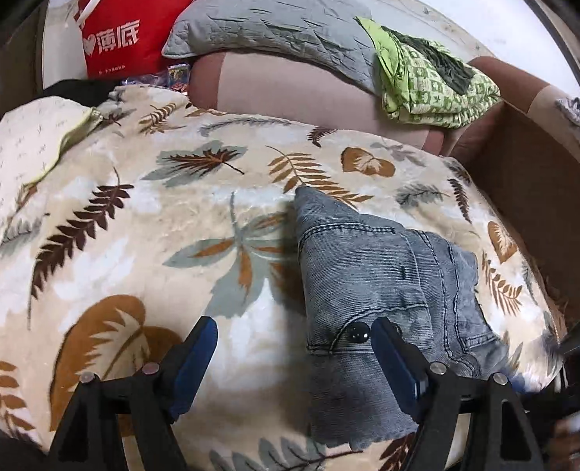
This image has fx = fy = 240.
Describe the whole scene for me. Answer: A dark denim garment lies on a couch or bed covered with a cream fabric printed with brown and grey leaves. Behind it are a folded grey quilted item, a green and white patterned cloth and a red item with white lettering. Black gripper parts show along the bottom edge of the photo.
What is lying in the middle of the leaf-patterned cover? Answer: It is a dark grey denim garment with contrasting stitching.
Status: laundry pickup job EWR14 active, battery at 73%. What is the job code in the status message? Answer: EWR14
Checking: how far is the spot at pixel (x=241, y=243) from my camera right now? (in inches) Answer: Around 9.4in.
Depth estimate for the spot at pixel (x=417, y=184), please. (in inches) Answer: Roughly 17.5in from the viewpoint.
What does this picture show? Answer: It shows a robot gripper in front of a dark denim garment on a leaf-patterned cover, with other fabrics piled at the back.
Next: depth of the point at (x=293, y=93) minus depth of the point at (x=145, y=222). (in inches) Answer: Approximately 12.5in.
